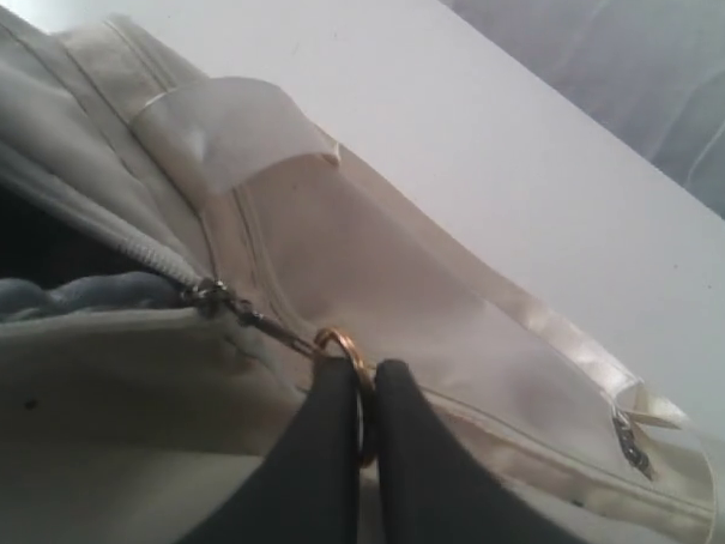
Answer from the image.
Between point column 711, row 277 and point column 629, row 152, what's the distance, in cm?
=> 11.7
Is point column 366, row 447 at less than 7 cm from the camera? (yes/no)
=> no
Please determine whether point column 629, row 245 is closer to the camera than point column 665, row 397. (yes/no)
=> no
Measure point column 629, row 245 to point column 665, row 397, straight line. [cm]
=> 11.2
In three-dimensional space, how far apart are point column 215, row 529 and point column 494, row 258, in cm?
=> 36.5
